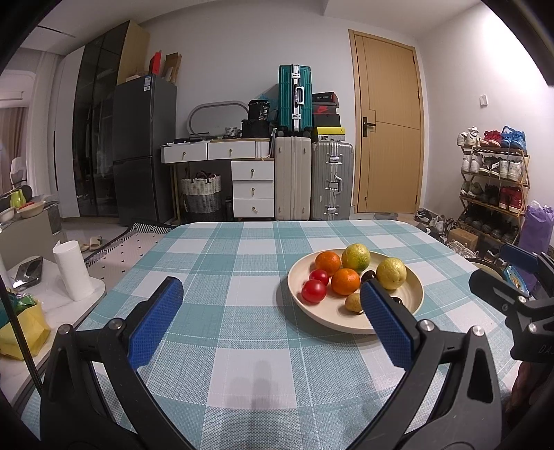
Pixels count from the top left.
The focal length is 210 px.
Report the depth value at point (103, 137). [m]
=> 1.84 meters
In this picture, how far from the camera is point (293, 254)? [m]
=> 0.44 meters
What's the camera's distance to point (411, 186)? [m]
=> 2.37 meters
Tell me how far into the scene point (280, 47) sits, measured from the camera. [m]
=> 1.89 meters
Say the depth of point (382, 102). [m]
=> 2.06 meters
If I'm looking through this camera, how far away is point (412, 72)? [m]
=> 1.89 meters
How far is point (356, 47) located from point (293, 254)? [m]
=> 2.79 meters
